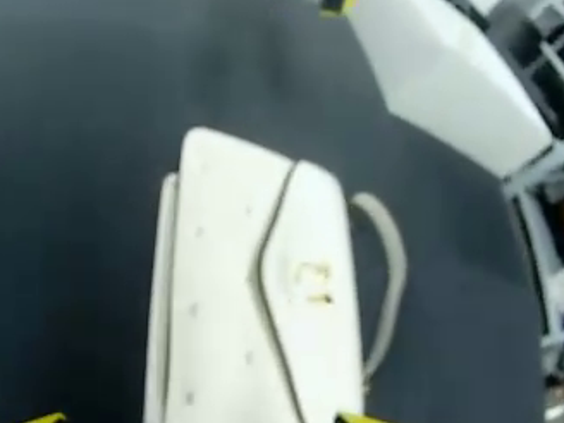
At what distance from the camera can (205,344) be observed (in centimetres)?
17.3

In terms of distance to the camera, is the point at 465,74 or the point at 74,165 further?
the point at 465,74

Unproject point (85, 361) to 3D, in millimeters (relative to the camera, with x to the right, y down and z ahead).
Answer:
(-119, 90, 186)

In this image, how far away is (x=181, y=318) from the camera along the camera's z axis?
6.83 inches

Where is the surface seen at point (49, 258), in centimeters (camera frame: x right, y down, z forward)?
(-15.3, 2.7, 20.6)

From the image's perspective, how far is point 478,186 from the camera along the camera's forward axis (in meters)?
0.558

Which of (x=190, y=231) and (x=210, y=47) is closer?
(x=190, y=231)

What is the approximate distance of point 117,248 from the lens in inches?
9.19

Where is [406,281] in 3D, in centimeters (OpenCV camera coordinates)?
(12.9, 6.5, 35.4)

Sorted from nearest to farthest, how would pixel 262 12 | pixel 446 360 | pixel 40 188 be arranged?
pixel 40 188, pixel 446 360, pixel 262 12

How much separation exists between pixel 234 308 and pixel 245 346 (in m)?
0.021

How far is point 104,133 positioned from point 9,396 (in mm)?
217

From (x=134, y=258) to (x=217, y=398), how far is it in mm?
119

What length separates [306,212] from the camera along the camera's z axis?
0.810 ft

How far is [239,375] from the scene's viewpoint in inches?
6.82

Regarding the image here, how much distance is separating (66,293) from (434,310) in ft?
1.132

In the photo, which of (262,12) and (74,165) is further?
(262,12)

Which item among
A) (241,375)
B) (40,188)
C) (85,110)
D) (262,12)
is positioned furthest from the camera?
(262,12)

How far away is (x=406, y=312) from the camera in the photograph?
33.5 cm

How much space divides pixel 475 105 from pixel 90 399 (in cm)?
59.3

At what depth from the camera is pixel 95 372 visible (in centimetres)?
18.6

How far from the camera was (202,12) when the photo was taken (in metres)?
0.441

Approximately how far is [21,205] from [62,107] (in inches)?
4.15
